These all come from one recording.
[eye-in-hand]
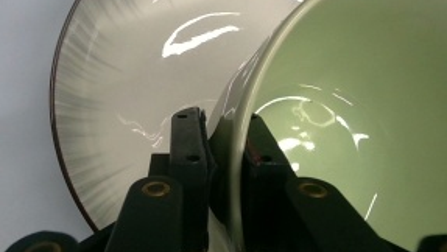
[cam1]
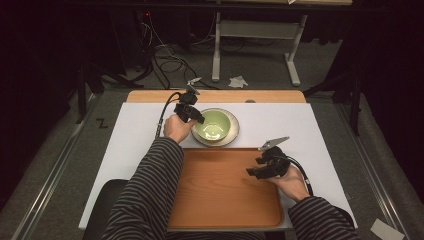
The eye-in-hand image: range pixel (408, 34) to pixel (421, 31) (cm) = 0.5
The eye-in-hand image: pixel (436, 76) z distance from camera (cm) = 17.2
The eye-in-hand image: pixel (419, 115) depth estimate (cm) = 18.5
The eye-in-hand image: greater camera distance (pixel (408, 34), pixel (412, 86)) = pixel (412, 86)
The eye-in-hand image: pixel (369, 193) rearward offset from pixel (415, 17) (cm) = 5.5
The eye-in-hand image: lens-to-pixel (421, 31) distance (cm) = 15.1
